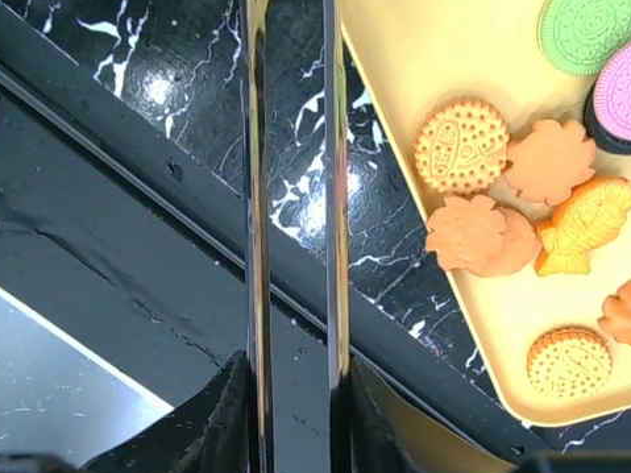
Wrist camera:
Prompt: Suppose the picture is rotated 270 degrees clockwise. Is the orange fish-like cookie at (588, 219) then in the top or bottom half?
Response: top

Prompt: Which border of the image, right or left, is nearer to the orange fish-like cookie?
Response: right

